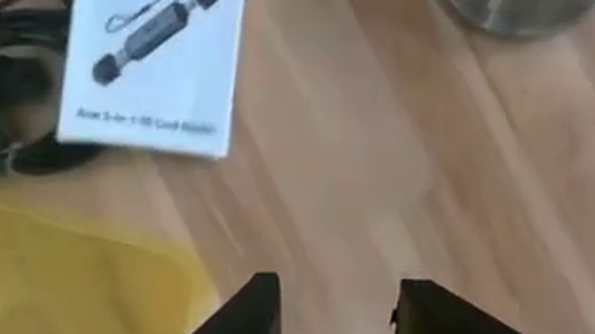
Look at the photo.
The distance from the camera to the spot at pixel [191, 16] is 0.321 m.
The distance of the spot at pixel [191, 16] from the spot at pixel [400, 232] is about 0.156 m.
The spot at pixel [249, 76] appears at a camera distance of 0.334 m.
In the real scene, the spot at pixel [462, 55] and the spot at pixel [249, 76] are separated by 0.112 m, point to point.
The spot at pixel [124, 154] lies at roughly 0.337 m from the camera.
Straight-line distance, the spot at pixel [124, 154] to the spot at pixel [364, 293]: 0.149 m.
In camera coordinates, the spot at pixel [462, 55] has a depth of 0.326 m.
